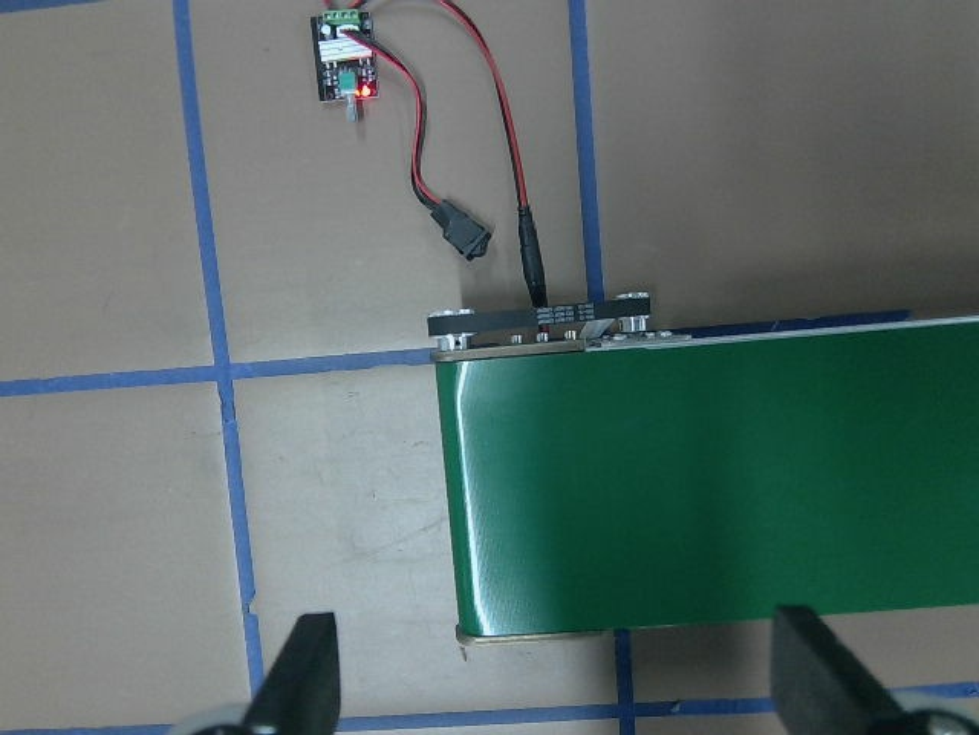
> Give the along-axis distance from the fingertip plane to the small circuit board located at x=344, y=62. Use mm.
About 286 millimetres.
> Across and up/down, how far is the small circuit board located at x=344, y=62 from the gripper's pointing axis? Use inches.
Left 4.1 inches and up 8.3 inches.
